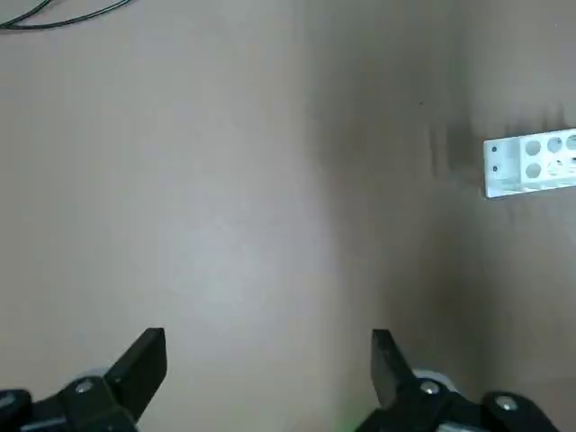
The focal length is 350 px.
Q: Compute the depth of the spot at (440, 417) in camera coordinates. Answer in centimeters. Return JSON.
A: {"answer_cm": 8.5}
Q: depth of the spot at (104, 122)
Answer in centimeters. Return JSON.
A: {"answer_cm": 58.3}
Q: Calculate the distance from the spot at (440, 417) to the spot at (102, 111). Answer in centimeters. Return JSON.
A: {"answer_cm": 64.9}
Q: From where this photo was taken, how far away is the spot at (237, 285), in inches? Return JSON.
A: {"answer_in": 25.2}
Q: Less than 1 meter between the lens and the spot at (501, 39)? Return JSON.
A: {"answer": true}
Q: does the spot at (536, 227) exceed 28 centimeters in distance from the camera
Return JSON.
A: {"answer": true}
